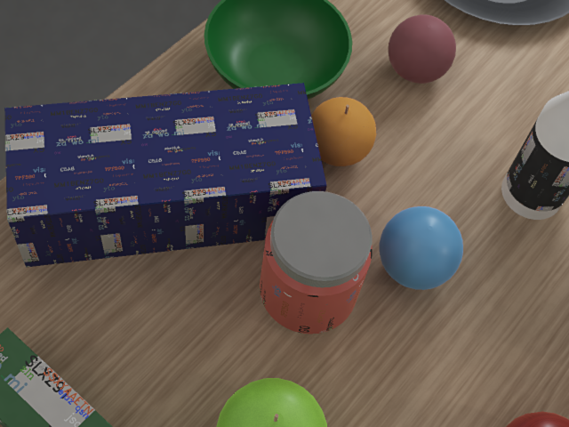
In terms of distance to the camera, between the bowl at (278, 43) and the box at (156, 171) the larger belongs to the bowl.
The vector from the ball at (420, 247) to the bottle at (561, 147) has a length of 13.4 centimeters.
Seen from the camera, the bottle at (561, 147) lies at a depth of 67.3 centimeters.
Comparing the surface at (471, 198) and the surface at (92, 211), the smaller distance from the camera belongs to the surface at (92, 211).
